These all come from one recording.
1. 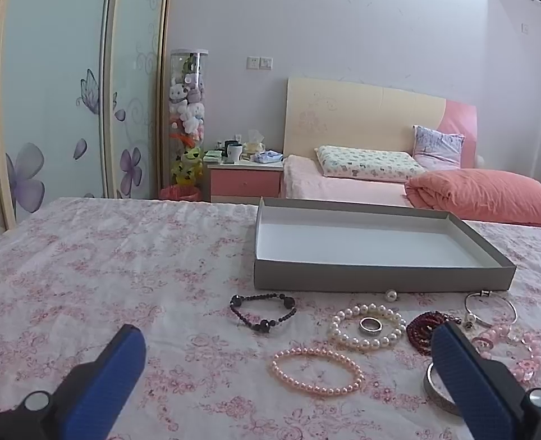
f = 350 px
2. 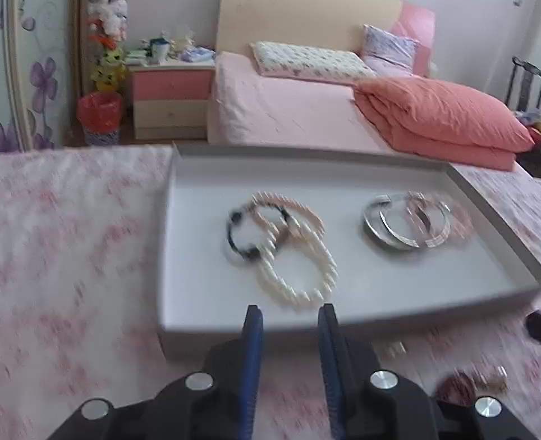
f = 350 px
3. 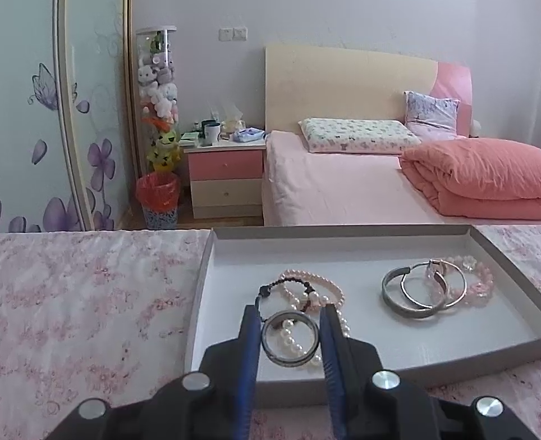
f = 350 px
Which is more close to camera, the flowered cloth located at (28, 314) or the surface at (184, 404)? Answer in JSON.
{"estimate": "surface at (184, 404)"}
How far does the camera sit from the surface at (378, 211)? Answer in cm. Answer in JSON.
{"estimate_cm": 120.2}
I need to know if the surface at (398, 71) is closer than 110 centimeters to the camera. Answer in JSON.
{"estimate": false}
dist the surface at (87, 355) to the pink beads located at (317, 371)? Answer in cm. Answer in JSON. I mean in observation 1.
{"estimate_cm": 18.8}
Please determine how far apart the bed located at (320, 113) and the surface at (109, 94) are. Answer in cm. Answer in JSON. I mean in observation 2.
{"estimate_cm": 122.7}
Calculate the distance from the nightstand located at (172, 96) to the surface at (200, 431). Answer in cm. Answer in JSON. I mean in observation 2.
{"estimate_cm": 192.0}
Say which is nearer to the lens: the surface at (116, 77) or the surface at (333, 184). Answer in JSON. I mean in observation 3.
{"estimate": "surface at (333, 184)"}
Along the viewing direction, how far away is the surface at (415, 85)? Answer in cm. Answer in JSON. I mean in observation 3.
{"estimate_cm": 205.8}
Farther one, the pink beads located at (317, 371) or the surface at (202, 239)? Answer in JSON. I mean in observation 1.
{"estimate": "surface at (202, 239)"}
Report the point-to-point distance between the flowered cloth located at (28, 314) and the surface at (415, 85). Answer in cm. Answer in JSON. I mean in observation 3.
{"estimate_cm": 237.8}
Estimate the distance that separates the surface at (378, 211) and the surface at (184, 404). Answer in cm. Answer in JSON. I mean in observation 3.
{"estimate_cm": 120.8}
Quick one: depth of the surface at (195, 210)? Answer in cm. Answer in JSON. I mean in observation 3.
{"estimate_cm": 205.8}
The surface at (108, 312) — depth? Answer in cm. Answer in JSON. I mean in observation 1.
{"estimate_cm": 29.6}
